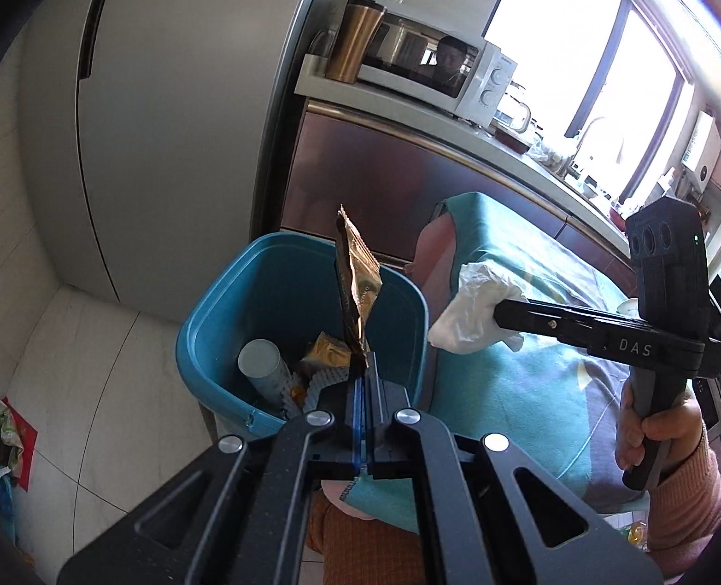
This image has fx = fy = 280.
Query: How far is the gold snack wrapper at pixel (355, 285) from me, looking through this camera? [cm] Spell it out.
Result: twelve centimetres
Query: is the microwave at pixel (427, 78) closer than 100 centimetres to the camera
Result: yes
Query: For the log: distance between the tissue at pixel (477, 308) and the grey fridge at pixel (173, 128)? [cm] Spell it out.
Result: fifty-seven centimetres
Query: point (150, 174) further from lens than the tissue at pixel (477, 308)
Result: yes
Query: which is nearer, the grey fridge at pixel (173, 128) or the paper cup at pixel (265, 366)
Result: the paper cup
